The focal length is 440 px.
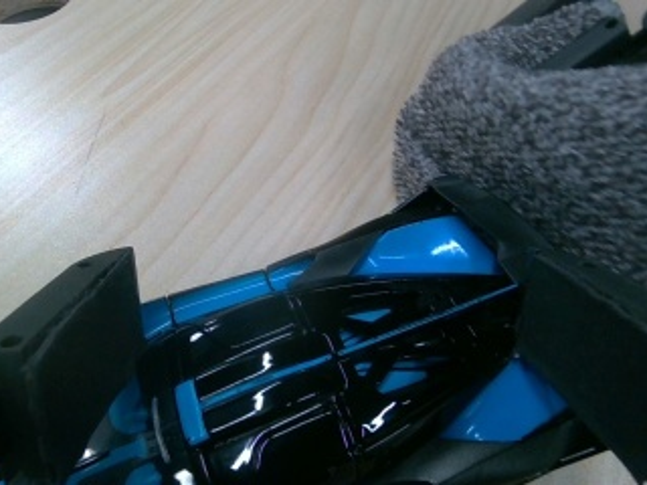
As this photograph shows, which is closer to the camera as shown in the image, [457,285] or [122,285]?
[122,285]

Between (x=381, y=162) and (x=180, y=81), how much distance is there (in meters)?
0.093

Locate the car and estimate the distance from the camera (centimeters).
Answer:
(312, 364), 8.5 centimeters

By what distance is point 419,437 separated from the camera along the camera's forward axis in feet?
0.281

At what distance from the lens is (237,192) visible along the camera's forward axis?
152 millimetres

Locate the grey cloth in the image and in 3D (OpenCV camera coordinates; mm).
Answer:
[565,130], at (57, -26, 108)

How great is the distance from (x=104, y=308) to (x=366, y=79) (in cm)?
15.7

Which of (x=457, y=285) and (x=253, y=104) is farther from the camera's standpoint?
(x=253, y=104)

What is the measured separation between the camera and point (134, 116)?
17.0cm

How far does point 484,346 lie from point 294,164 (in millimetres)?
95

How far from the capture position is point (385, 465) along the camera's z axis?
8.3 centimetres

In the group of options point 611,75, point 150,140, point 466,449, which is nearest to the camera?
point 466,449

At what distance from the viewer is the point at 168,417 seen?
2.93 inches

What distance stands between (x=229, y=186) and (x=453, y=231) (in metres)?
0.079

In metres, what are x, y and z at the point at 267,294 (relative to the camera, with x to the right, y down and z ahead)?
(-0.013, 0.012, 0.098)

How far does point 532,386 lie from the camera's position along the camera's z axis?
0.285 feet

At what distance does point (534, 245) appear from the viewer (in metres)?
0.098

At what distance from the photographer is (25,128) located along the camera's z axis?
6.35 inches

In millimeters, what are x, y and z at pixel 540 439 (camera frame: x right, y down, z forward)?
(41, 38, 87)
